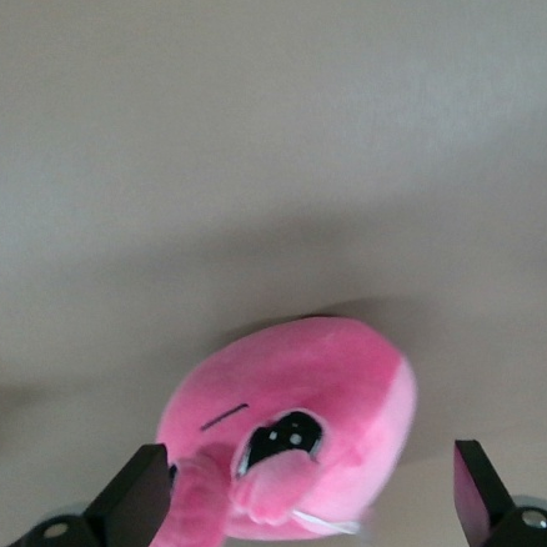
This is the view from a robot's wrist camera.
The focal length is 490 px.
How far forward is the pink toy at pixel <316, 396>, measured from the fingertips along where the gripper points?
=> 112 millimetres.
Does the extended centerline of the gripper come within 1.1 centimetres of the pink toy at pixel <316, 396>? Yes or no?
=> No.
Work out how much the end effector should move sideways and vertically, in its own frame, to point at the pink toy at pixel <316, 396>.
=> 4 millimetres left / 24 millimetres down.
